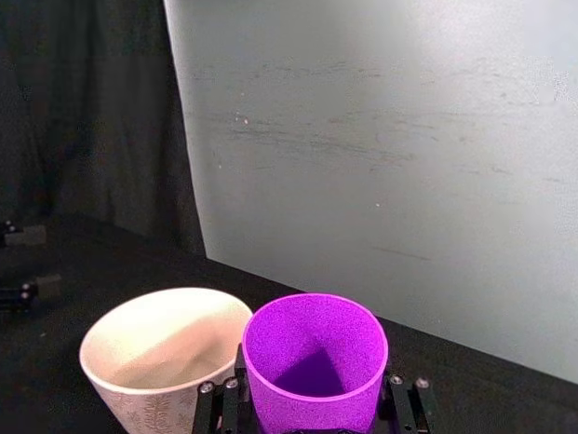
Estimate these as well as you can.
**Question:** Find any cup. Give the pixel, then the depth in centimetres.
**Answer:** (314, 364), 16 centimeters

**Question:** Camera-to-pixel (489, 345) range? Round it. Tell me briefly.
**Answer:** It's 69 centimeters away.

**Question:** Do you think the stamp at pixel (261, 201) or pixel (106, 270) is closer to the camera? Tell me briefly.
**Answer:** I don't see the stamp anywhere in the frame.

